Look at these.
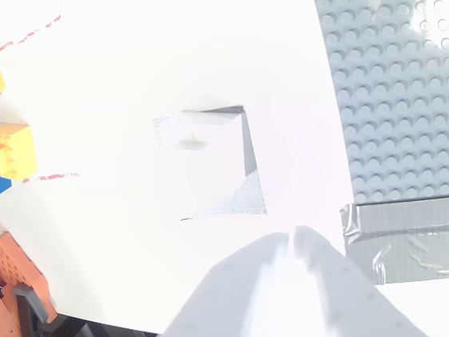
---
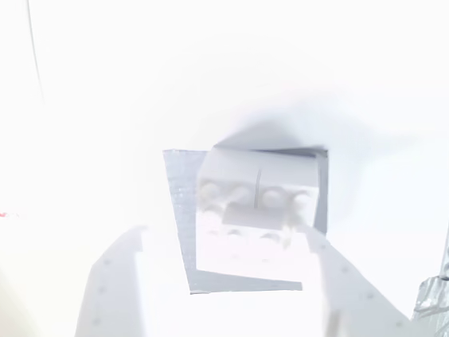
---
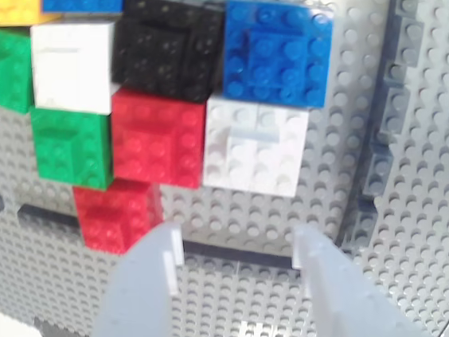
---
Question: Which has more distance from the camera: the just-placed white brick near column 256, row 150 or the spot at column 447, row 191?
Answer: Ranking the spot at column 447, row 191 and the just-placed white brick near column 256, row 150 by depth, the farther comes out as the spot at column 447, row 191.

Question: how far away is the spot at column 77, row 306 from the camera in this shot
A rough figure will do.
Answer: The distance from the camera to the spot at column 77, row 306 is 0.24 m.

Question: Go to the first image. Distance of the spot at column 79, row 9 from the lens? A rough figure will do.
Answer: Along the camera's viewing axis, the spot at column 79, row 9 is 0.21 m out.

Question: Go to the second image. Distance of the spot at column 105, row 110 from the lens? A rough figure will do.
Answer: The estimated depth of the spot at column 105, row 110 from the camera is 0.13 m.

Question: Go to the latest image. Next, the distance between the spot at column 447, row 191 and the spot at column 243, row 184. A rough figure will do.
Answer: A straight line from the spot at column 447, row 191 to the spot at column 243, row 184 would be 0.09 m long.

